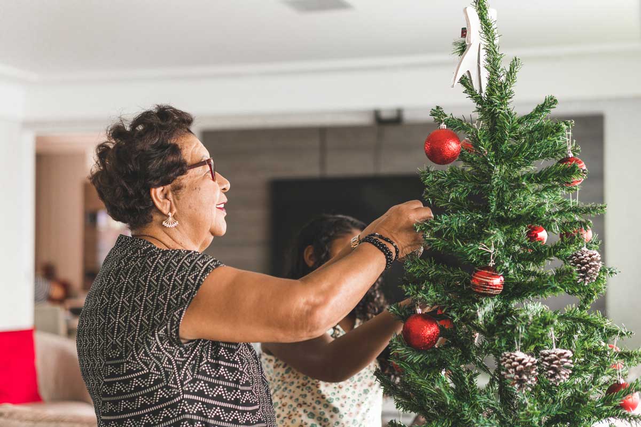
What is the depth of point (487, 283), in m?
1.056
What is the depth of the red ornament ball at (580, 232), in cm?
111.3
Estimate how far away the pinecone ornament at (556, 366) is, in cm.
102.9
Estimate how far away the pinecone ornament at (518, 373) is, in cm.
102.6
